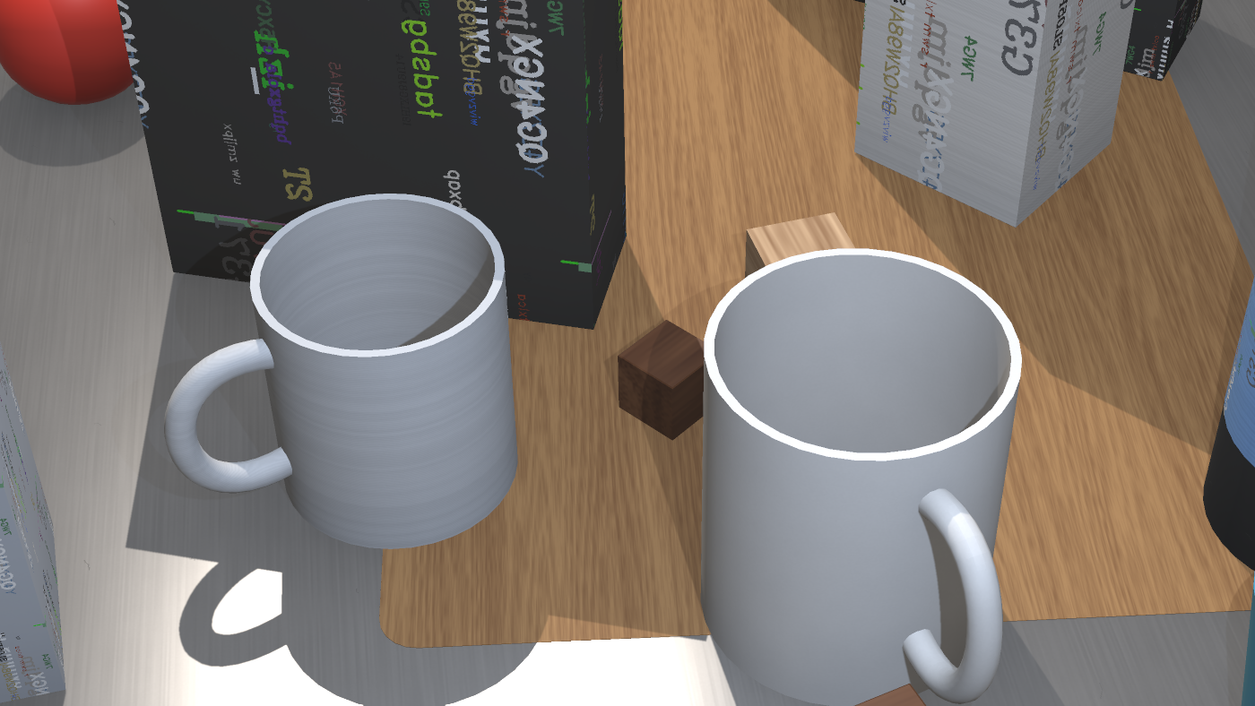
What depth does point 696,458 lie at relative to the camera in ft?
2.358

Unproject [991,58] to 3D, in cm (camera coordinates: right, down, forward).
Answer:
(13.3, -10.8, 77.0)

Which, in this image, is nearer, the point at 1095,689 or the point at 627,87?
the point at 1095,689

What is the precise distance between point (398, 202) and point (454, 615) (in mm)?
136

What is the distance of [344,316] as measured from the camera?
0.717 meters

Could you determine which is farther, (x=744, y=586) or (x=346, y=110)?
(x=346, y=110)

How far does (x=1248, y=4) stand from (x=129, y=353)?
502mm

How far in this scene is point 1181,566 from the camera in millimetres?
679

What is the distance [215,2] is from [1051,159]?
319mm

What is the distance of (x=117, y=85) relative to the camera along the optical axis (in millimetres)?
859

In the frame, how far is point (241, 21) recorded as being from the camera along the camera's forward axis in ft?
2.324

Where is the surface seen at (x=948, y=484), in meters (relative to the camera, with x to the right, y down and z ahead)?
(0.089, 0.036, 0.582)

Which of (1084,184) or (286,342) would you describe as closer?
(286,342)

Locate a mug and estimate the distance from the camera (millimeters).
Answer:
(849,529), 586 millimeters

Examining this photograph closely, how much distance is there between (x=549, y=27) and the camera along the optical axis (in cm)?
68.2

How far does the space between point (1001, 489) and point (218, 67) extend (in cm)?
30.5

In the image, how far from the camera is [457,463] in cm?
67.4

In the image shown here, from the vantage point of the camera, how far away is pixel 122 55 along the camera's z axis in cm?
84.9
